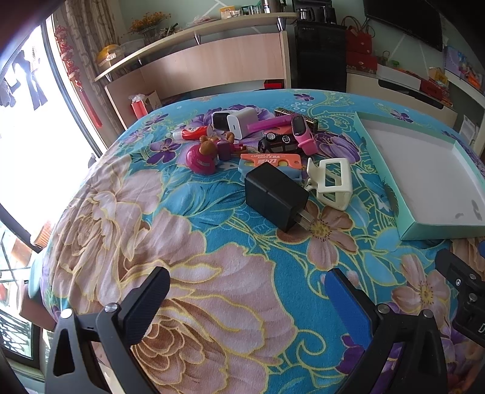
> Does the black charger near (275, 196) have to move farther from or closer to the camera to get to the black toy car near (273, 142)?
farther
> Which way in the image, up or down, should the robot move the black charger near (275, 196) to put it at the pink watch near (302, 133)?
up
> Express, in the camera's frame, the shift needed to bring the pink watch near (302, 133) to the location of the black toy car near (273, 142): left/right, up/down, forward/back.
left by 1.3 inches, down by 0.3 inches, forward by 0.6 inches
